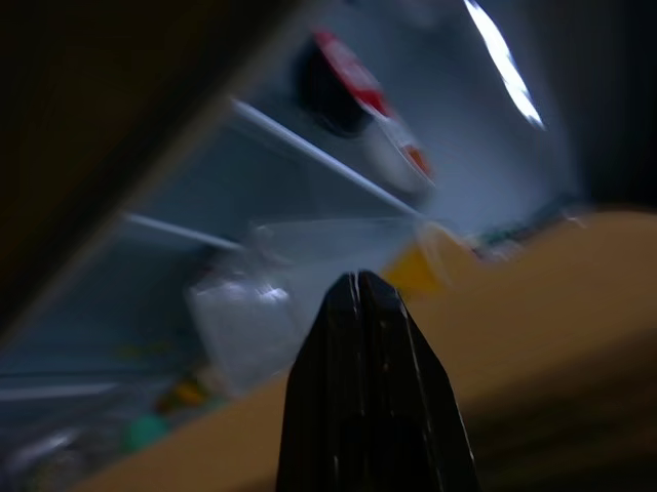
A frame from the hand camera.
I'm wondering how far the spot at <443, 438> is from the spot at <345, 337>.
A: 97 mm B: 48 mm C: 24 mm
C: 24 mm

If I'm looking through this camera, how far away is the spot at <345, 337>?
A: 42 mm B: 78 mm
B: 78 mm

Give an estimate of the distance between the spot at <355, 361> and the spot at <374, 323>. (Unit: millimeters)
10 mm.

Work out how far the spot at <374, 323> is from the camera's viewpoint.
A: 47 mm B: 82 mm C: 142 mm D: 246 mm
B: 82 mm

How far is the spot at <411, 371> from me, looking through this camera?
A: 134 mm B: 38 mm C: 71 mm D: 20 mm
C: 71 mm

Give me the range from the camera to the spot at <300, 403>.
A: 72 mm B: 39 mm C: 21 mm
A: 72 mm

